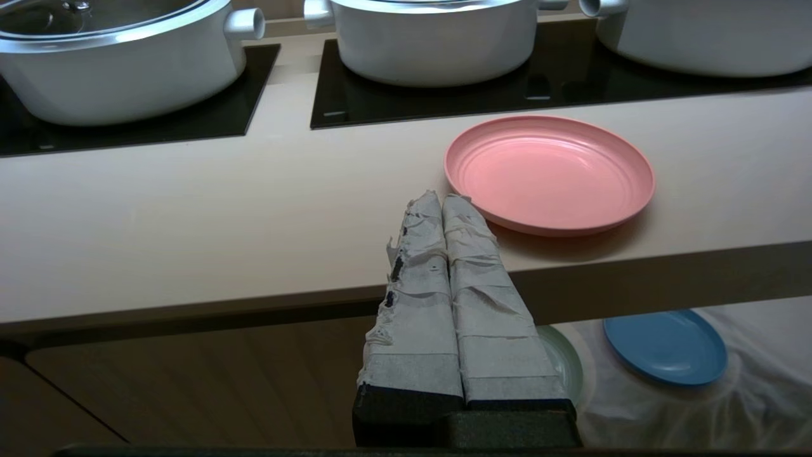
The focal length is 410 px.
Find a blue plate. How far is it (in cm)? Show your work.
Pixel: (667, 343)
Edge pixels: (618, 354), (725, 344)
Size in pixels = √((725 − 618)² + (354 − 344)²) = 107 px
Physical size ≈ 18.4 cm
Distance = focal length × physical size / size in pixels = 410 × 18.4 / 107 = 70.5 cm
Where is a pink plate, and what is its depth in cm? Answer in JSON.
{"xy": [554, 176], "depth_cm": 41.6}
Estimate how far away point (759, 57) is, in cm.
53.7
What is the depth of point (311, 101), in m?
0.591
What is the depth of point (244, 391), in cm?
41.5
